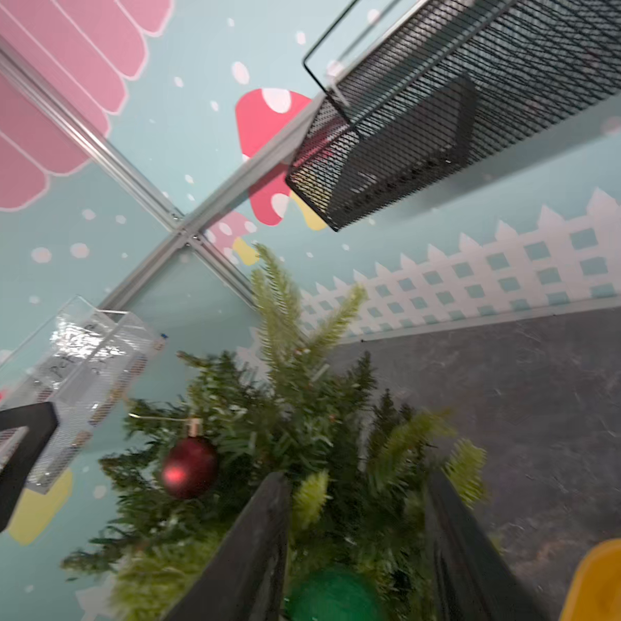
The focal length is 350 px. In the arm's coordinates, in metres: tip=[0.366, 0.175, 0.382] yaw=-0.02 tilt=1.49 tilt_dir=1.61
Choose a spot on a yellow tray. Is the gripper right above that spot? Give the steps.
Yellow tray: pixel (613, 561)
Going straight down, the gripper lands: below the image
Error right in the image ≈ 0.033 m
Error up in the image ≈ 0.082 m
Image right, in the arm's axes = (cos(yaw), sin(yaw)) = (cos(-0.02), sin(-0.02)) = (1.000, -0.020)
Image up, in the arm's axes = (-sin(yaw), cos(yaw)) = (0.020, 1.000)
Move = error right * image right + error up * image up = 0.033 * (1.000, -0.020) + 0.082 * (0.020, 1.000) = (0.035, 0.081) m
New position = tip + move = (0.366, 0.175) + (0.035, 0.081) = (0.401, 0.256) m
Distance to move = sqrt(0.035^2 + 0.081^2) = 0.088 m
Lined up (within 0.02 m)? 0.088 >= 0.02, so no
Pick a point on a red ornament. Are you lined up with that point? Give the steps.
Red ornament: pixel (189, 471)
Going straight down, the gripper lands: below the image
Error right in the image ≈ -0.107 m
Error up in the image ≈ 0.049 m
Image right, in the arm's axes = (cos(yaw), sin(yaw)) = (cos(-0.02), sin(-0.02)) = (1.000, -0.020)
Image up, in the arm's axes = (-sin(yaw), cos(yaw)) = (0.020, 1.000)
Move = error right * image right + error up * image up = -0.107 * (1.000, -0.020) + 0.049 * (0.020, 1.000) = (-0.106, 0.051) m
New position = tip + move = (0.366, 0.175) + (-0.106, 0.051) = (0.260, 0.226) m
Distance to move = sqrt((-0.106)^2 + 0.051^2) = 0.118 m
Lined up (within 0.02 m)? 0.118 >= 0.02, so no
